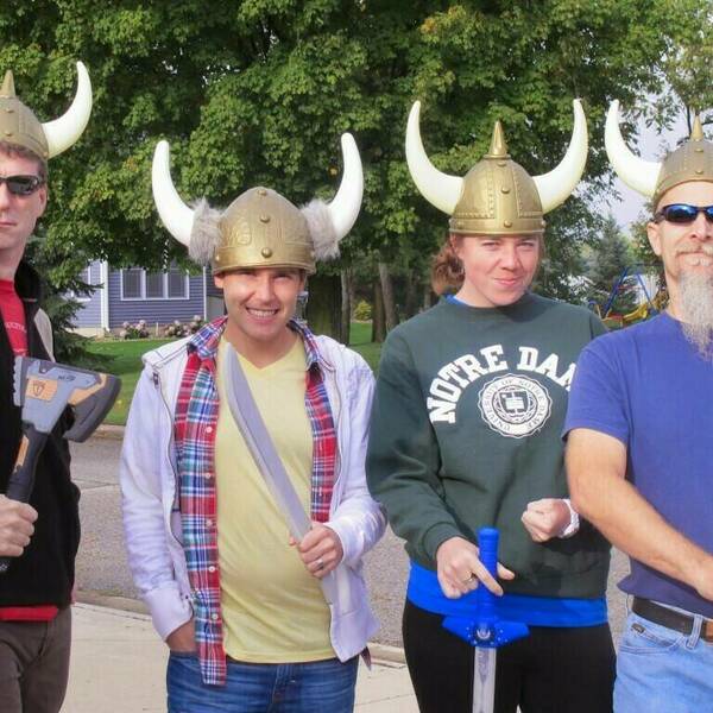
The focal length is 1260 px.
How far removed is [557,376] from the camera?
323 cm

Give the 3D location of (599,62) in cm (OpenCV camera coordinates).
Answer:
(384, -465, 1988)

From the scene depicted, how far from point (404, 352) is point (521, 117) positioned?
15.9 m

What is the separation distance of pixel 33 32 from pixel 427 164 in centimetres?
1813

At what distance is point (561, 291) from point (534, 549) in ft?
116

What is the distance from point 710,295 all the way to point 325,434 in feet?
3.33

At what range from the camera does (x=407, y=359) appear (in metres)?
3.31

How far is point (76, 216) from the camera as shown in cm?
2045

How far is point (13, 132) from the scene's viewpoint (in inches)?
126

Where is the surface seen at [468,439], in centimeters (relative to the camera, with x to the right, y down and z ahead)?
(28, 21, 318)

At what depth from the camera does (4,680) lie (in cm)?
293

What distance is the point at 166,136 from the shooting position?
19750 millimetres

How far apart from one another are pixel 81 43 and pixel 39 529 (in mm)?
17303

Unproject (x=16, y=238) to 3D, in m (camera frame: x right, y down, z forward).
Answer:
(-0.85, -0.29, 3.12)

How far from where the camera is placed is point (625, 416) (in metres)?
2.72

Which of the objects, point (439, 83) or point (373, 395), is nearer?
point (373, 395)

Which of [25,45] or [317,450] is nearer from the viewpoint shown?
[317,450]

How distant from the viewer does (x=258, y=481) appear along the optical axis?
3178mm

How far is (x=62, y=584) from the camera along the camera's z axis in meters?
3.11

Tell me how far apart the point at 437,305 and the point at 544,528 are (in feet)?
2.46

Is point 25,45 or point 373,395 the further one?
point 25,45
